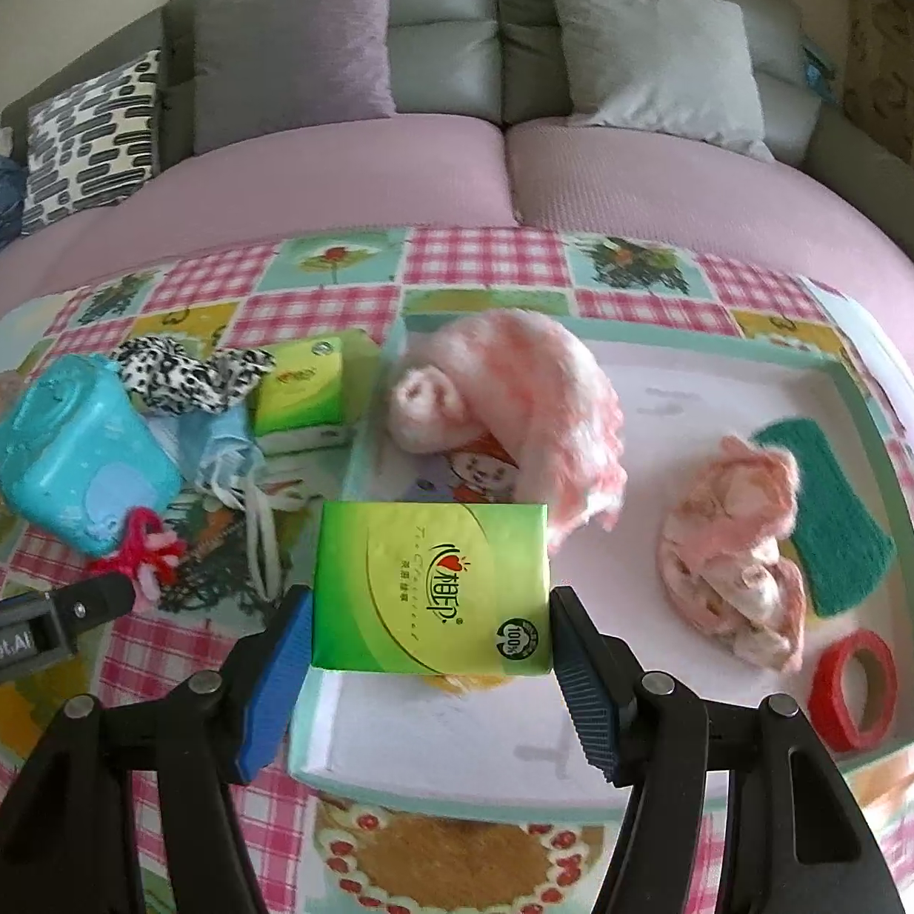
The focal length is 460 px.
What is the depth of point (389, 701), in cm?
16.1
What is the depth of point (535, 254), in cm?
31.6
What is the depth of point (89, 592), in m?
0.130
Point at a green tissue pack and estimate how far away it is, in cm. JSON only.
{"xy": [431, 589], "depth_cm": 11.1}
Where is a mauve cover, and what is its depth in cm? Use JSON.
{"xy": [344, 181], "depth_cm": 44.6}
